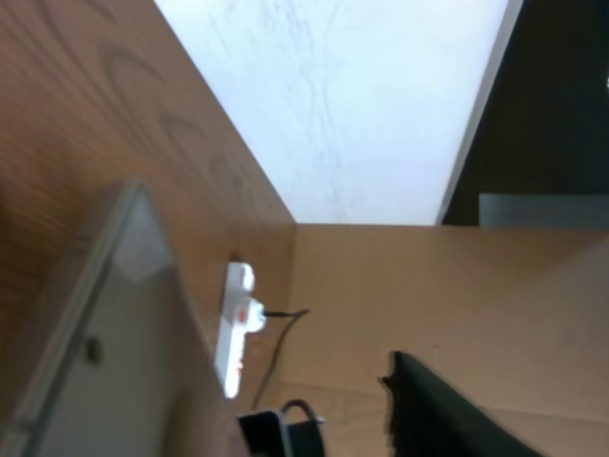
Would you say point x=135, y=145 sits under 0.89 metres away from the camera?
Yes.
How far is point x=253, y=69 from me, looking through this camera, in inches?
21.3 inches, roughly.
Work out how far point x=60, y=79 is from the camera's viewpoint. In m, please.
Maybe 0.311 metres.
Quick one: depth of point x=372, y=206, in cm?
Roughly 98.6 centimetres.
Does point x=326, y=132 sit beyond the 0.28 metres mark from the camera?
Yes.
